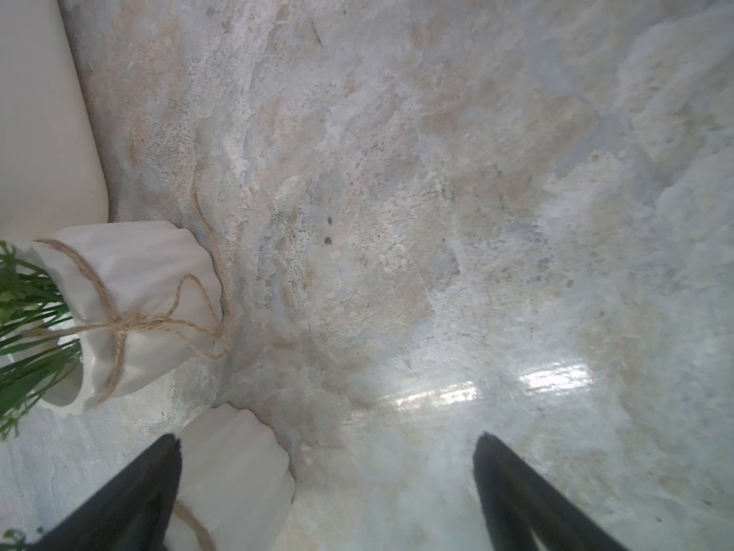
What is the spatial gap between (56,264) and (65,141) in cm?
10.9

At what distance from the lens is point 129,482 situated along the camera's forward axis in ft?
0.222

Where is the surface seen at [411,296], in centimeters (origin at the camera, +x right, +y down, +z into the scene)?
(2.3, 1.1, 17.5)

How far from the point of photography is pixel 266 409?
22.1cm

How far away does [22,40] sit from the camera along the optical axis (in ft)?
0.547

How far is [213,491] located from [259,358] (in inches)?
2.98

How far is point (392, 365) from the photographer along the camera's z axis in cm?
18.6

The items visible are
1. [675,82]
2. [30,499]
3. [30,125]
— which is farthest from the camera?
[30,499]

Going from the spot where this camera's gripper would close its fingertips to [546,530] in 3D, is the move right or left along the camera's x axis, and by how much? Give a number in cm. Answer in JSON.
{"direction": "right", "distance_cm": 4.8}

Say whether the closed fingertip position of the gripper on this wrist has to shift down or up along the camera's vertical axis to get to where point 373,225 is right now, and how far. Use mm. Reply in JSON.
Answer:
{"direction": "up", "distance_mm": 77}

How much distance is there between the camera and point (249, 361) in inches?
8.48

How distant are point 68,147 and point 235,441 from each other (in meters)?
0.215

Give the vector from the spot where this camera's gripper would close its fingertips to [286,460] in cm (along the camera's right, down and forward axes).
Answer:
(-4.9, 7.5, 12.5)

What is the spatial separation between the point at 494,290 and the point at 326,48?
0.145 meters

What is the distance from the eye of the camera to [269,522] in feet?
0.633

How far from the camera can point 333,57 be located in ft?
0.525

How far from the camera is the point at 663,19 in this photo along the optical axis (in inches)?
5.03

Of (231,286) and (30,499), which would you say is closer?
(231,286)

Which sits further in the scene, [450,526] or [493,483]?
[450,526]

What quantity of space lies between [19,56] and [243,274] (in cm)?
18.0

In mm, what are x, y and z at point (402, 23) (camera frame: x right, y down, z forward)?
(16, -111, 149)

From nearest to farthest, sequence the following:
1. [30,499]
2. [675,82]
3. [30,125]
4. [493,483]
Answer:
[493,483], [675,82], [30,125], [30,499]

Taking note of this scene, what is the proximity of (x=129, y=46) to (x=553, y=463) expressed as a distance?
34.8 centimetres

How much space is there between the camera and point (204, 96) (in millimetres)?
184

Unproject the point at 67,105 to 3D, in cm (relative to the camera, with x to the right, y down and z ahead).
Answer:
(-20.4, -10.8, 18.8)

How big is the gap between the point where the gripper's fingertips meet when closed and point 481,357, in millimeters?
104

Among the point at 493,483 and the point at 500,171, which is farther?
the point at 500,171
